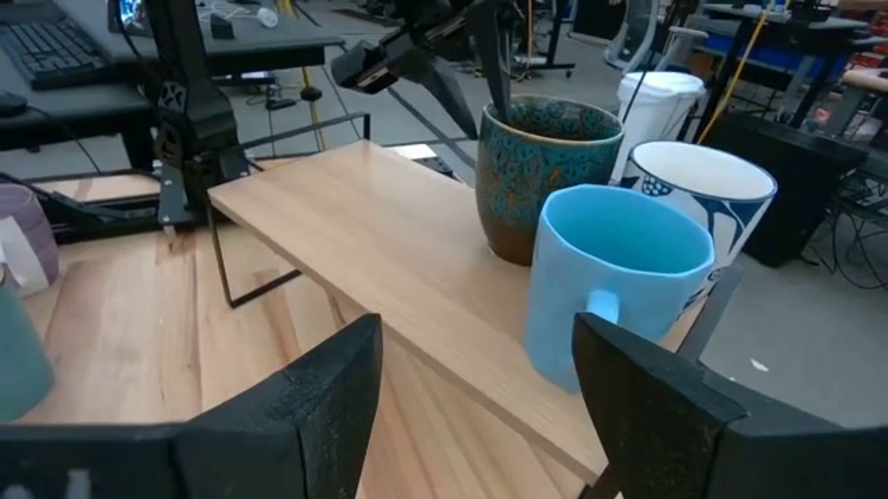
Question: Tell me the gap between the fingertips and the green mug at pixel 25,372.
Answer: About 44.6 cm

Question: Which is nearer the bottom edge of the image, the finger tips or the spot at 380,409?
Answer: The spot at 380,409

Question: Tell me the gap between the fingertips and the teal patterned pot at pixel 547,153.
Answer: About 20.0 cm

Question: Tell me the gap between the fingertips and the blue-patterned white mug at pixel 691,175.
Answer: About 22.1 cm

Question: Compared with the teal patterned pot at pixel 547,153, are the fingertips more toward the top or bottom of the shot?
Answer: Bottom

